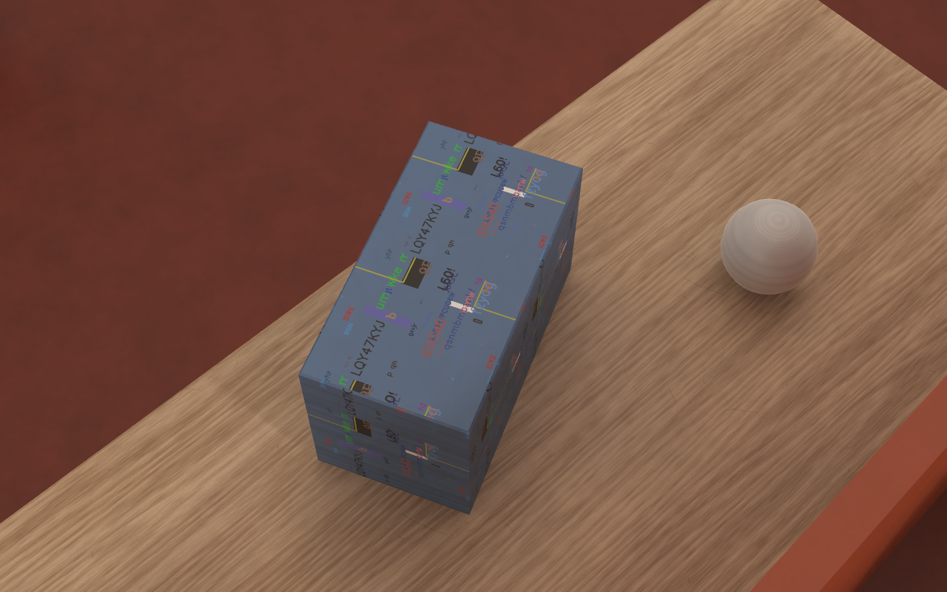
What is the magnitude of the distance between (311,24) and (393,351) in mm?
1298

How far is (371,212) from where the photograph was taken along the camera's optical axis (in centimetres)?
154.4

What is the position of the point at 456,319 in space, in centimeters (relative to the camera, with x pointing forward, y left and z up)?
(47.1, 0.6, -0.8)

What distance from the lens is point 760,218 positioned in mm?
537

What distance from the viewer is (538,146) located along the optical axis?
604 millimetres

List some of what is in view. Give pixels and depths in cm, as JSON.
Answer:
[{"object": "box", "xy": [442, 316], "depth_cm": 47.2}]

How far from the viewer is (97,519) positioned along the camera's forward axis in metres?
0.509

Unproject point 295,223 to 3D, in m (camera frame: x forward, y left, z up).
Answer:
(1.536, 0.206, 0.085)

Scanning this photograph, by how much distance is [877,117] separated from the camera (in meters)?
0.613

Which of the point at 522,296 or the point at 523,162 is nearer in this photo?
the point at 522,296

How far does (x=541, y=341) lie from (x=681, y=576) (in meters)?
0.113

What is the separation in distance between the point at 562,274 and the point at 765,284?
0.083m

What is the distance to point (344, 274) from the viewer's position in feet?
1.862

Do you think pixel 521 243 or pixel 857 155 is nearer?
pixel 521 243

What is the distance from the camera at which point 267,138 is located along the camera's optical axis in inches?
62.99

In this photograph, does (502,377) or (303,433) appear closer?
(502,377)

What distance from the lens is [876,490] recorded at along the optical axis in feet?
0.917

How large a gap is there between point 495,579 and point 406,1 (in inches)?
51.88
